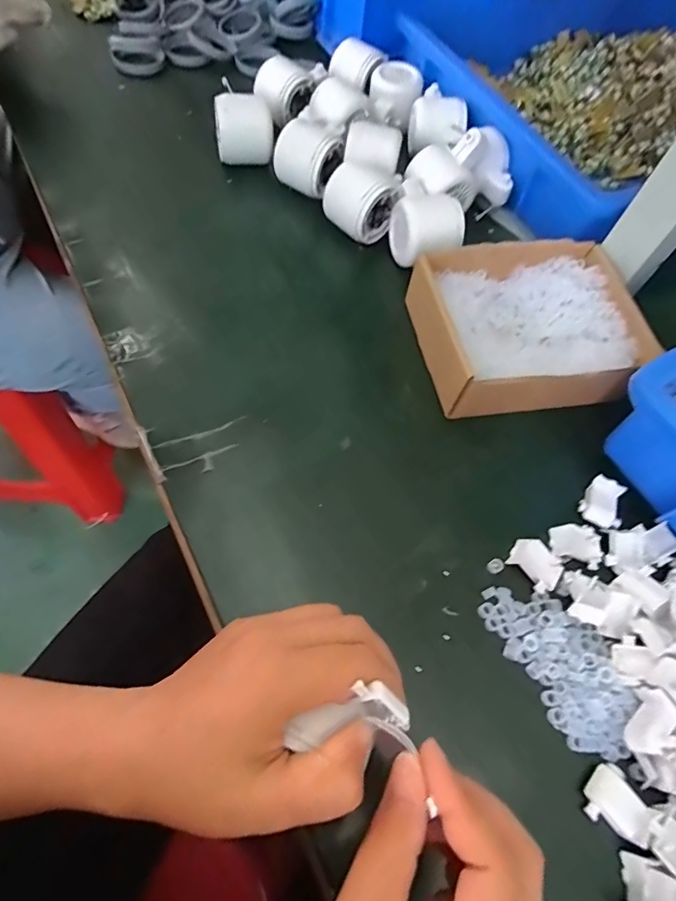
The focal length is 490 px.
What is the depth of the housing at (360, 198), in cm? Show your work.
Opposite edges: (375, 168), (352, 240)
Actual span ~ 7.0 cm
Apparent span = sqrt((375 - 352)**2 + (240 - 168)**2) = 76 px
Distance = focal length * actual span / apparent span = 490 * 7.0 / 76 = 45.1 cm
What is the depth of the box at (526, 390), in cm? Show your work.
Opposite edges: (412, 329), (651, 329)
Actual span ~ 19.6 cm
Apparent span = 651 - 412 = 239 px
Distance = focal length * actual span / apparent span = 490 * 19.6 / 239 = 40.2 cm
